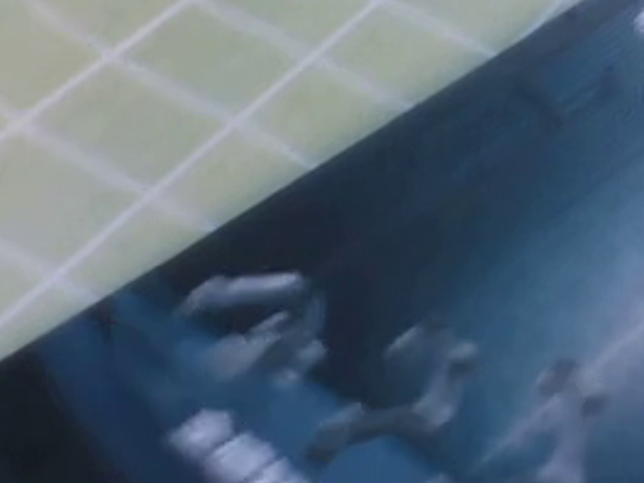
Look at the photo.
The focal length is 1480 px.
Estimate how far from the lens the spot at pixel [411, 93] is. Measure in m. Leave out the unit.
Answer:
0.459
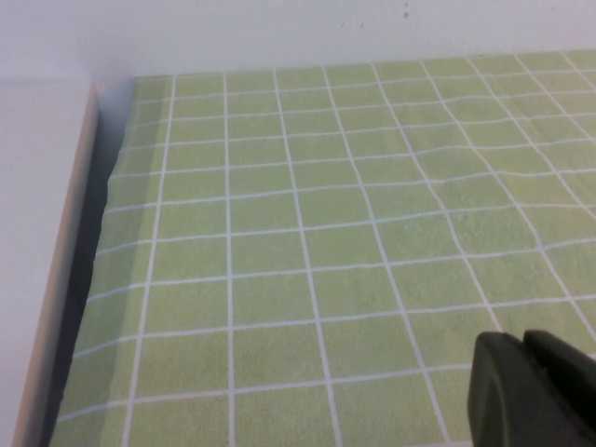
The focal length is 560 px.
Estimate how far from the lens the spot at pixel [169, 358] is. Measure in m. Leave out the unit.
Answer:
0.310
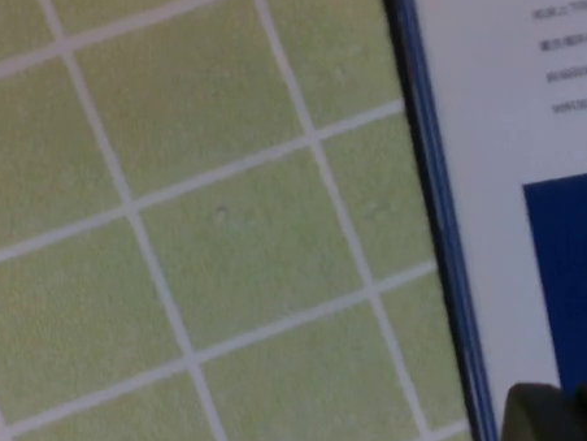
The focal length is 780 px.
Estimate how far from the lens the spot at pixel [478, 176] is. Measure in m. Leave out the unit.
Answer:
0.231
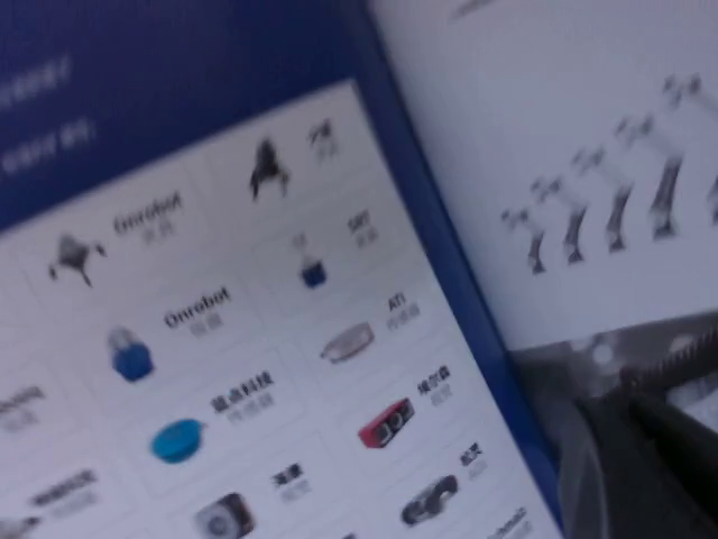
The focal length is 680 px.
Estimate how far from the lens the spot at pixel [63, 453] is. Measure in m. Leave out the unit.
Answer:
0.185
